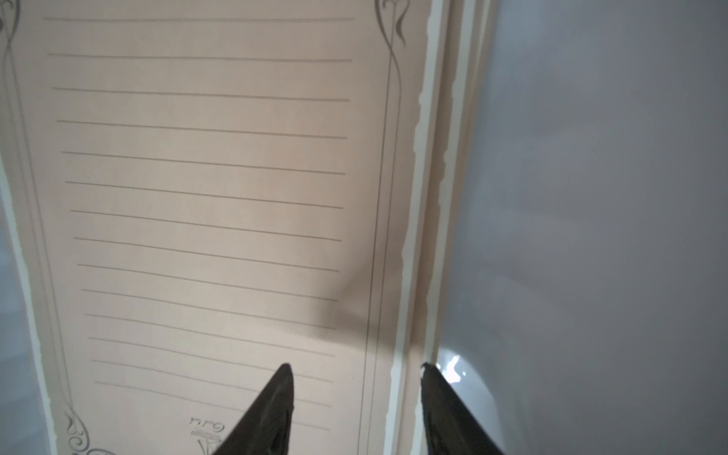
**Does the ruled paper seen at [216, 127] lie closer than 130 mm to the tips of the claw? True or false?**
true

